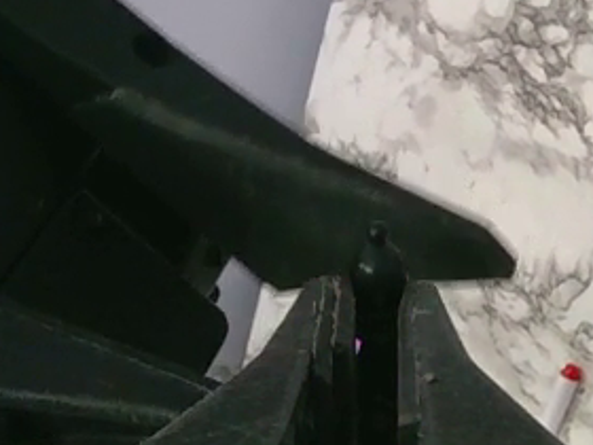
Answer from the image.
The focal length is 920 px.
For this image, determine the depth of the surface at (54, 280). Somewhere near 19.1 cm.
In terms of distance from the camera, does the surface at (469, 54) exceed the surface at (104, 321)? (Y/N) Y
Distance of the surface at (320, 259) from the lens? 18.1 cm from the camera.
Using depth, how far is the surface at (581, 81) from the surface at (320, 259)? 31.3 cm or so.
